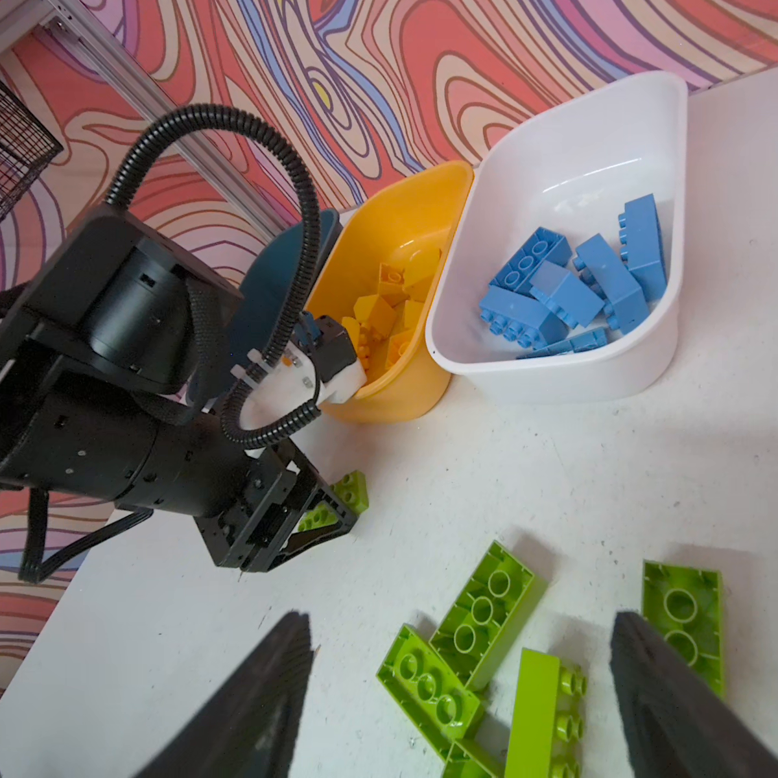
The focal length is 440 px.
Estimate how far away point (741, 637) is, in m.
0.191
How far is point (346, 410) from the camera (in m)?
0.350
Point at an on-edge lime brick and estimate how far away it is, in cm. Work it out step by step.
Position in the image: (481, 625)
Edge pixels: (456, 599), (515, 636)
Size in the image = √((515 − 456)² + (636 − 599)²) = 70 px
Physical size ≈ 3.7 cm
Distance = focal length × physical size / size in the image = 440 × 3.7 / 70 = 23.3 cm
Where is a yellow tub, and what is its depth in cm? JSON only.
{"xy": [408, 220], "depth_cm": 48.1}
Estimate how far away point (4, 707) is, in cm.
48.2
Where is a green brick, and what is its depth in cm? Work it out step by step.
Position in the image: (442, 706)
Edge pixels: (389, 651), (468, 736)
Size in the image = √((468 − 389)² + (736 − 651)²) = 116 px
Physical size ≈ 6.5 cm
Distance = focal length × physical size / size in the image = 440 × 6.5 / 116 = 24.7 cm
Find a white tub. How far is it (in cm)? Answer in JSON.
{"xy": [598, 152], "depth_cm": 37.5}
